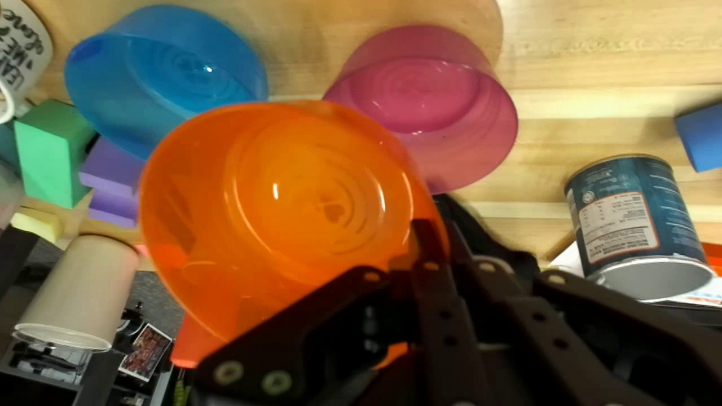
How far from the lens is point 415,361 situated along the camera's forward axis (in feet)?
0.291

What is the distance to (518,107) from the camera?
279 millimetres

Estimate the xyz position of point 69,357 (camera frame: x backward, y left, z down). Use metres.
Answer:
(-4.075, 2.869, 1.524)

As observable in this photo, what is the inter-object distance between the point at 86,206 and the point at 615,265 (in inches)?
19.95

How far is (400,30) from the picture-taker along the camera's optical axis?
23.2 centimetres

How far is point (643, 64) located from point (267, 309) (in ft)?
0.822

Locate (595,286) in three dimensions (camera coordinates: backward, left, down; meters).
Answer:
(-0.117, -0.066, 0.024)

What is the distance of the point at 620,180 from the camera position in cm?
29.8

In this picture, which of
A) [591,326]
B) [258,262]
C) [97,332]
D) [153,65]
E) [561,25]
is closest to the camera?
[591,326]

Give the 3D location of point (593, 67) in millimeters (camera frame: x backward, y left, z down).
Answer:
(-248, -139, -82)

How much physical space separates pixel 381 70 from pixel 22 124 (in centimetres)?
25.6

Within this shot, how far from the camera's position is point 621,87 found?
25.8 cm

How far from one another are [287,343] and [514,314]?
0.172 ft

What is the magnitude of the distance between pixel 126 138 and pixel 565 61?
0.955ft

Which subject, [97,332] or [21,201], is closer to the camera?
[21,201]

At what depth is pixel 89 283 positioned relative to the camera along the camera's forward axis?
48.1cm

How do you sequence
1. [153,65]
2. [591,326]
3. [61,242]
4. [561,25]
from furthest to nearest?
[61,242], [153,65], [561,25], [591,326]

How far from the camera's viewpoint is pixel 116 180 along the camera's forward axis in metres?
0.308

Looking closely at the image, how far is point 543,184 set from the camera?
34.7 cm

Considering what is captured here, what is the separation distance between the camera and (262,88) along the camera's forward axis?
25.7 centimetres

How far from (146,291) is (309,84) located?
4487 mm

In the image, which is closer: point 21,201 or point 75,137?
point 75,137
